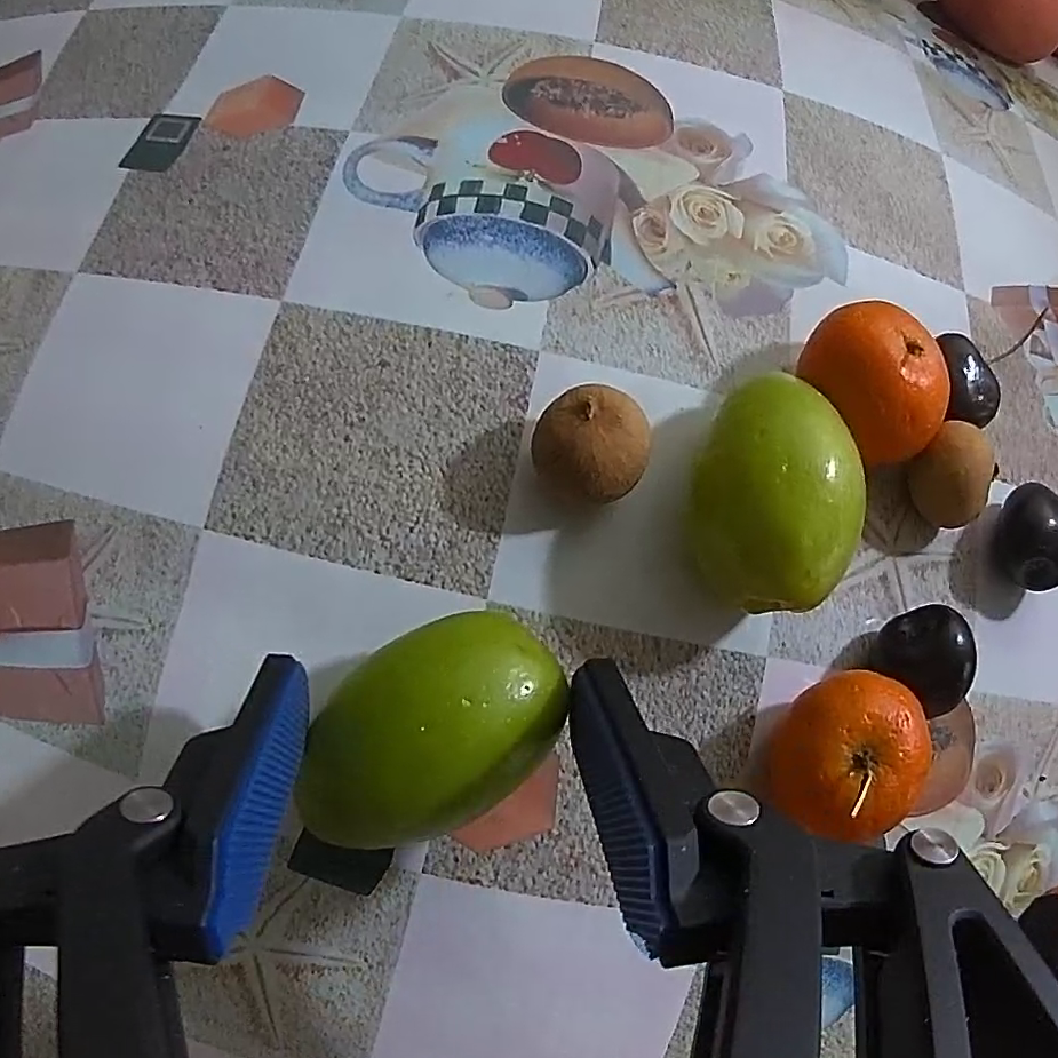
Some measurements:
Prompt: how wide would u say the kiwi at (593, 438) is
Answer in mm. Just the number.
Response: 24

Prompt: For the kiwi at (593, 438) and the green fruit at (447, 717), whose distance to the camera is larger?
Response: kiwi

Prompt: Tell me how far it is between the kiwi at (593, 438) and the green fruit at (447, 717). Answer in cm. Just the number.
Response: 6

